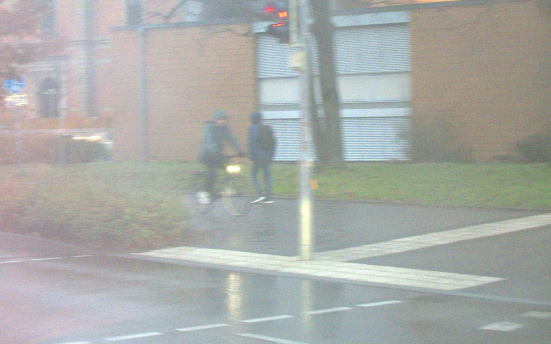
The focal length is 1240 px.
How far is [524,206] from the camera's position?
2025cm

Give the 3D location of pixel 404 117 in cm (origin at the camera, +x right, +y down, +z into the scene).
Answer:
(403, -169, 3888)

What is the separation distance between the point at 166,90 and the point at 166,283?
26.8m

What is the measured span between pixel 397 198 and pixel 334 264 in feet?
25.5

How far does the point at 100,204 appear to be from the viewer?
18.2m

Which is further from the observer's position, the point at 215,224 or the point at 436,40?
the point at 436,40

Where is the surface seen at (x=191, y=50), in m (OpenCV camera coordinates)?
(-2.95, -4.21, 43.36)

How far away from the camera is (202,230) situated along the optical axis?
1856cm

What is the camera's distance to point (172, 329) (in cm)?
1025

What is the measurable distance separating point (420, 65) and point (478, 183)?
1377 cm

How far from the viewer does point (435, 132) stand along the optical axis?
37.7m

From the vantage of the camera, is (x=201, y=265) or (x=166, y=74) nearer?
(x=201, y=265)

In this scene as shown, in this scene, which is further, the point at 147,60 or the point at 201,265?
the point at 147,60

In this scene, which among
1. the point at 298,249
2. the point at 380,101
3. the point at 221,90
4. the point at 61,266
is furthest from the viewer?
the point at 221,90

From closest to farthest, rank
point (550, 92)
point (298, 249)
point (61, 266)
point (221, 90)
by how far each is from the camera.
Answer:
point (298, 249), point (61, 266), point (550, 92), point (221, 90)

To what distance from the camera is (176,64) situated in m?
43.8

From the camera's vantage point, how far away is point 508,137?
36770mm

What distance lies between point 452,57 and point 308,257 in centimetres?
2307

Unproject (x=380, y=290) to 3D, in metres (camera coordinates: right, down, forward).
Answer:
(1.07, 1.20, 12.70)

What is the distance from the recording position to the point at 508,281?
1299 centimetres

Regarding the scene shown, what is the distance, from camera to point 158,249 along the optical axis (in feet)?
55.9

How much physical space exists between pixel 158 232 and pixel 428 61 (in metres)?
22.1

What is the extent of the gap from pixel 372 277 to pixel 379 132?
1019 inches
